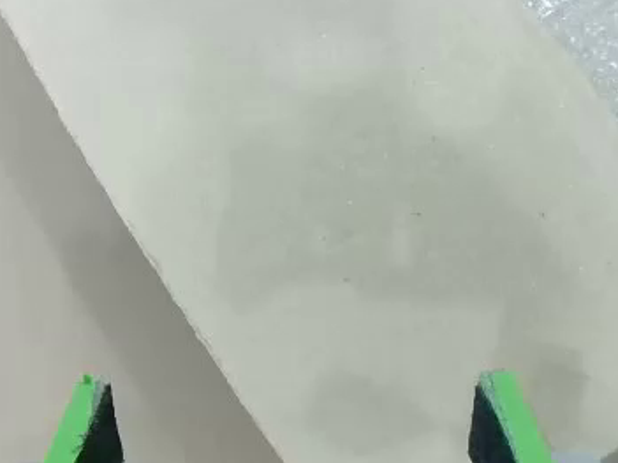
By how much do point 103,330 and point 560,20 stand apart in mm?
227

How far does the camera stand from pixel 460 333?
6.17 inches

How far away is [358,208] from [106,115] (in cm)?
8.3

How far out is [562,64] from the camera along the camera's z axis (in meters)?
0.142

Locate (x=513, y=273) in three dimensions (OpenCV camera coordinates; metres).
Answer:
(0.050, 0.010, 0.151)

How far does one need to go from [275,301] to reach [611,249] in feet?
0.292

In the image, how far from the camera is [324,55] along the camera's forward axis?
162mm

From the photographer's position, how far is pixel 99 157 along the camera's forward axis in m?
0.188

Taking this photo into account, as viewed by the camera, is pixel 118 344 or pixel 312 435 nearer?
pixel 312 435

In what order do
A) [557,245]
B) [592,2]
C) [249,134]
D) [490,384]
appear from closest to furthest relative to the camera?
[490,384]
[557,245]
[249,134]
[592,2]

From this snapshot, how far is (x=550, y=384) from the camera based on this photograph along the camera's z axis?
0.491 feet

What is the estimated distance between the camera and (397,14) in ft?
0.506

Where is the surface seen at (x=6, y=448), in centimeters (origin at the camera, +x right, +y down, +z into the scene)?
(-13.3, 9.8, 25.1)

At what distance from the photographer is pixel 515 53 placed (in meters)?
0.145

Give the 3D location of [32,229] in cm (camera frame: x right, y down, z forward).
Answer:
(-11.8, 0.0, 25.6)

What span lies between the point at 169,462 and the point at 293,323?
0.113 meters

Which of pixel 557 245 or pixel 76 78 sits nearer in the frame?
pixel 557 245

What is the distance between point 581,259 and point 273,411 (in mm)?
94

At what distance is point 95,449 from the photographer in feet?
0.386

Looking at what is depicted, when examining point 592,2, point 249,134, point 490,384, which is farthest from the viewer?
point 592,2

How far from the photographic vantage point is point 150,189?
7.23 inches

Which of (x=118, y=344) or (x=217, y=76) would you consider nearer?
(x=217, y=76)

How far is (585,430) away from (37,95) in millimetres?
247
